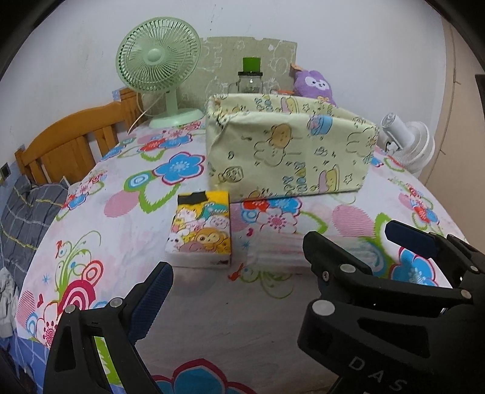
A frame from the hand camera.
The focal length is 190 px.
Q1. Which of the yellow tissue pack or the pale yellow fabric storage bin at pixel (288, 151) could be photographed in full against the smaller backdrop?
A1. the yellow tissue pack

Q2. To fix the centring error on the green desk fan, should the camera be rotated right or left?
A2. left

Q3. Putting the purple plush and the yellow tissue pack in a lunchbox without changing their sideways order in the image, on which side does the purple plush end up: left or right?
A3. right

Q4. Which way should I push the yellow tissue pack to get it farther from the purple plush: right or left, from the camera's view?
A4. left

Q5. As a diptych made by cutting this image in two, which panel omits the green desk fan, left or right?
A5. right

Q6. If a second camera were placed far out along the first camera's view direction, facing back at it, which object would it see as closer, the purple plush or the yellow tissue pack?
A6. the purple plush

